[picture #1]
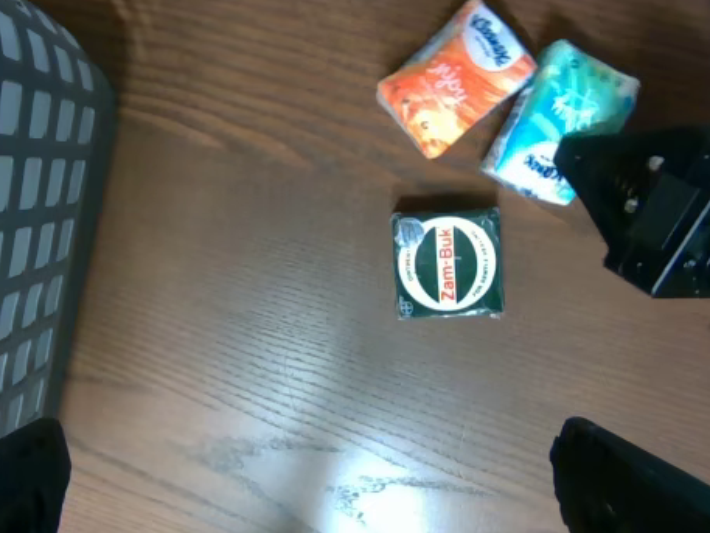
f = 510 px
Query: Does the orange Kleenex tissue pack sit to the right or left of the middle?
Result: right
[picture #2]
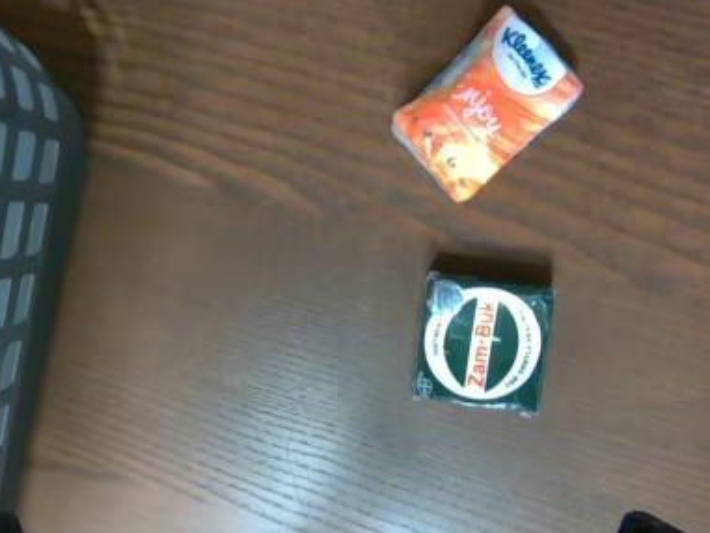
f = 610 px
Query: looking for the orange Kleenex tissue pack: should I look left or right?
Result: right
